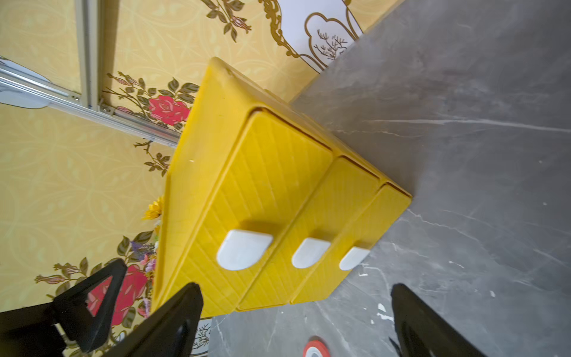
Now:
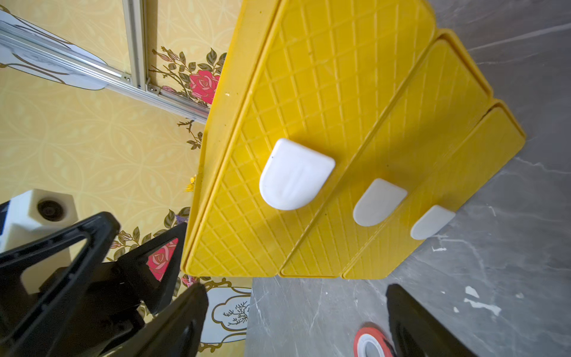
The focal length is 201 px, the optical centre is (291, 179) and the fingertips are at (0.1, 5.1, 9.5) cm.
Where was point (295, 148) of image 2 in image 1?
[243, 233]
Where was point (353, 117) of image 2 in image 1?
[285, 206]
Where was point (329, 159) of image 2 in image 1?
[268, 235]
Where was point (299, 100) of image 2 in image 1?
[245, 203]
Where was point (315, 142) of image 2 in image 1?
[260, 225]
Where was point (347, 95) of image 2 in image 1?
[279, 195]
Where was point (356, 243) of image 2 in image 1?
[298, 278]
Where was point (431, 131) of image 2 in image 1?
[342, 205]
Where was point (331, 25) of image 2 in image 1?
[264, 164]
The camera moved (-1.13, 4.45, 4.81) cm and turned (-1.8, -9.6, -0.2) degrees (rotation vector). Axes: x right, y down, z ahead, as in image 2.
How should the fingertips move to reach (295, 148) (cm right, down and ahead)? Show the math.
Same point in image 1: (243, 233)
Lens distortion: small, but non-square pixels can throw off triangulation
Estimated depth ~ 9.6 cm
Right of the camera = (x - centre x) * depth / focal length = (295 - 291) * 9.6 / 201 = 0.2 cm
Down from the camera = (y - centre y) * depth / focal length = (148 - 179) * 9.6 / 201 = -1.5 cm
From the fingertips = (right, down, depth) - fingertips = (0.2, -1.5, 9.6) - (0.1, 5.1, 9.5) = (0.1, -6.6, 0.1) cm
Would closing now pinch that exact spot? no
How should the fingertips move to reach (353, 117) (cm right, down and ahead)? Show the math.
Same point in image 1: (285, 206)
Lens distortion: small, but non-square pixels can throw off triangulation
Estimated depth ~ 10.6 cm
Right of the camera ~ 3.3 cm
Down from the camera ~ -3.0 cm
From the fingertips = (right, down, depth) - fingertips = (3.3, -3.0, 10.6) - (0.1, 5.1, 9.5) = (3.2, -8.1, 1.1) cm
Would closing now pinch that exact spot? no
